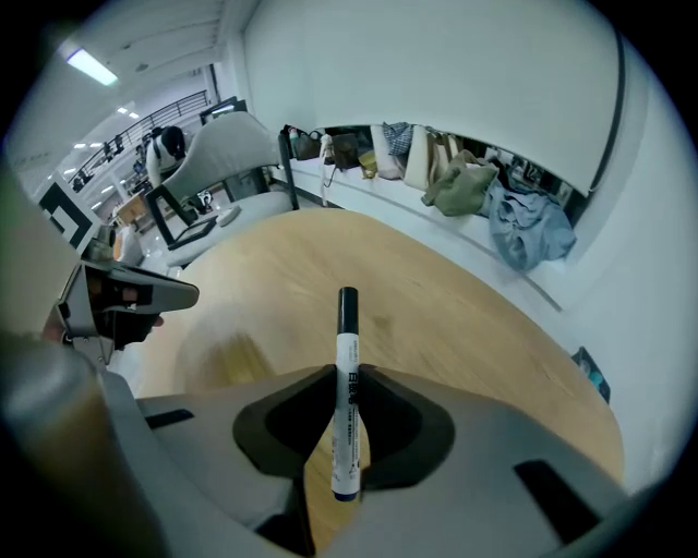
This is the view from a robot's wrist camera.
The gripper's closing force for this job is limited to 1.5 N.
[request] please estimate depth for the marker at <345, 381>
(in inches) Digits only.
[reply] 4
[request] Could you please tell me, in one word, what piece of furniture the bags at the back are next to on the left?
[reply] Chair
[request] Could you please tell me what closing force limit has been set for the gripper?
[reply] 1.5 N
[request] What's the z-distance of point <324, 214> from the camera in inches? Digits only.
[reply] 14
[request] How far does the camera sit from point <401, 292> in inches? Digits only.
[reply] 8
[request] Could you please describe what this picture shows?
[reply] A gripper holds a white marker with a black cap above a wooden table, with a grey chair and a row of bags in the background.
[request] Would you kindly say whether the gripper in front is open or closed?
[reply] The gripper is closed around an item it is holding.
